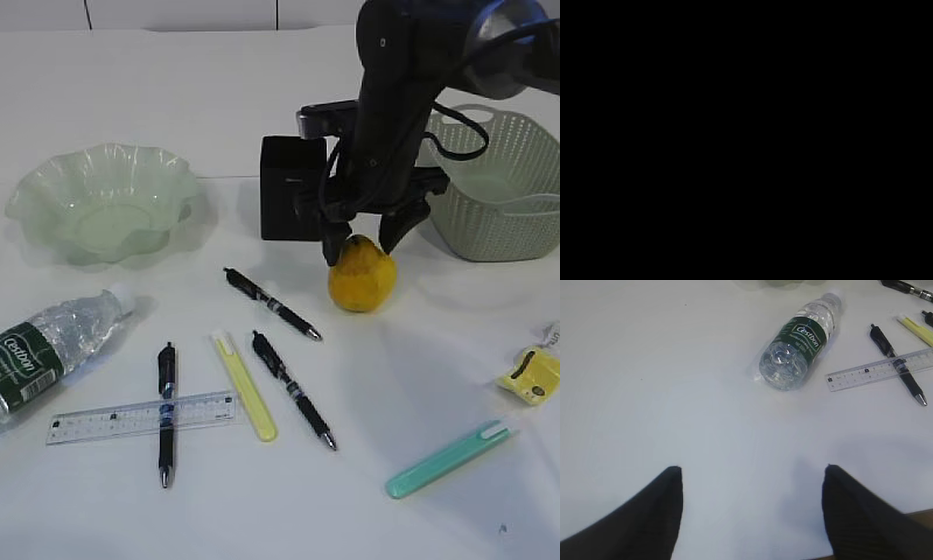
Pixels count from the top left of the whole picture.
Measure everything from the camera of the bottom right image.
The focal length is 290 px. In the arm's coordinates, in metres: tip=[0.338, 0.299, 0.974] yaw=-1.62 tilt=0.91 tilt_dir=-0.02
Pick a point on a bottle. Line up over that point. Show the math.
Bottle: pixel (799, 341)
Spot straight below the gripper: (756, 545)
Offset right in the image ≈ 0.055 m
Offset up in the image ≈ 0.224 m
Image right, in the arm's axes = (cos(yaw), sin(yaw)) = (cos(-1.62), sin(-1.62)) = (-0.049, -0.999)
Image up, in the arm's axes = (-sin(yaw), cos(yaw)) = (0.999, -0.049)
Move = offset right · image right + offset up · image up = 0.055 · (-0.049, -0.999) + 0.224 · (0.999, -0.049) = (0.221, -0.066) m
Goal = tip + move = (0.338, 0.299) + (0.221, -0.066) = (0.559, 0.233) m
Length of the move = √(0.221² + (-0.066)²) = 0.231 m
Lined up before moving (within 0.02 m)? 0.231 ≥ 0.02, so no
